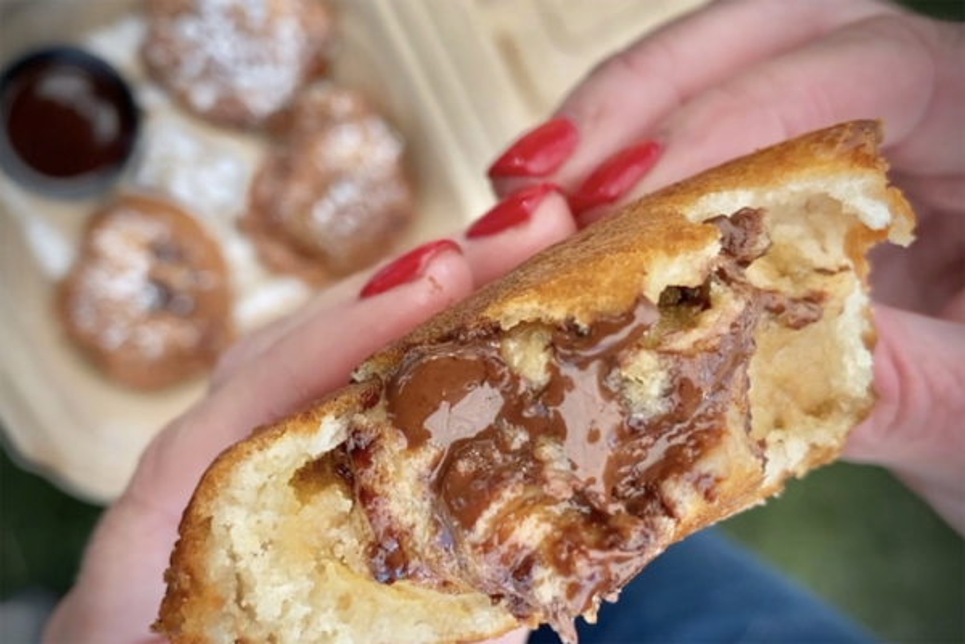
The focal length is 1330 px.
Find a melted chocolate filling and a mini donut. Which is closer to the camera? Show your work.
Melted chocolate filling: pixel (571, 441), depth ≈ 15.9 cm
Mini donut: pixel (328, 189), depth ≈ 29.0 cm
Comparison: 15.9 < 29.0
Closer: melted chocolate filling
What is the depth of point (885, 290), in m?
0.24
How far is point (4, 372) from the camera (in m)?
0.28
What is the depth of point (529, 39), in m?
0.31
